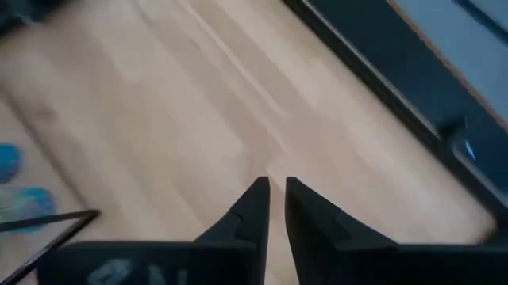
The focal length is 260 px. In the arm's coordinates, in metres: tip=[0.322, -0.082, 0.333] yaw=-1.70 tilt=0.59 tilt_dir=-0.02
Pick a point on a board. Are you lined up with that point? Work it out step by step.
Board: at (276, 190)
Spot straight below the gripper: (273, 195)
Error right in the picture ≈ 0.006 m
Error up in the picture ≈ 0.008 m
Picture right, in the arm's axes = (cos(yaw), sin(yaw)) = (cos(-1.70), sin(-1.70)) = (-0.129, -0.992)
Picture up, in the arm's axes = (-sin(yaw), cos(yaw)) = (0.992, -0.129)
Move = error right · picture right + error up · picture up = 0.006 · (-0.129, -0.992) + 0.008 · (0.992, -0.129) = (0.007, -0.007) m
New position = tip + move = (0.322, -0.082) + (0.007, -0.007) = (0.329, -0.089) m
Distance to move = √(0.007² + (-0.007)²) = 0.010 m
Lined up (within 0.02 m)? 0.010 < 0.02, so yes
